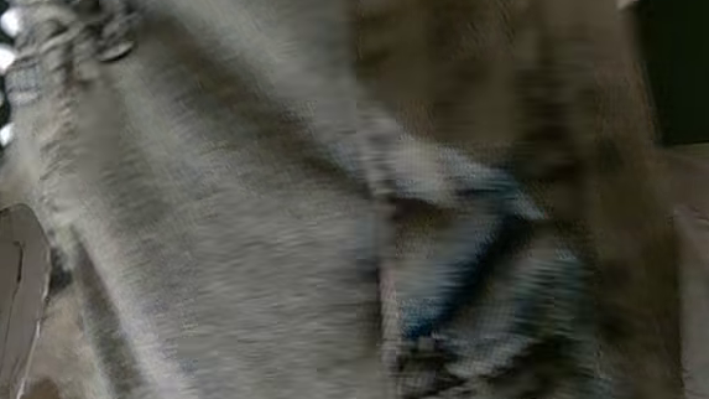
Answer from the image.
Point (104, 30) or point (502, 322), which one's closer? Point (502, 322).
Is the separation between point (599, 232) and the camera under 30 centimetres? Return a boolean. True
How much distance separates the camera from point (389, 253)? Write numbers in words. Fifteen centimetres.
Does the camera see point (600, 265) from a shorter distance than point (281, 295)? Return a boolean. True
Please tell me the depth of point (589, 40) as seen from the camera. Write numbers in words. Fifteen centimetres.
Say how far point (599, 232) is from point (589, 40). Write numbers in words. Four centimetres.
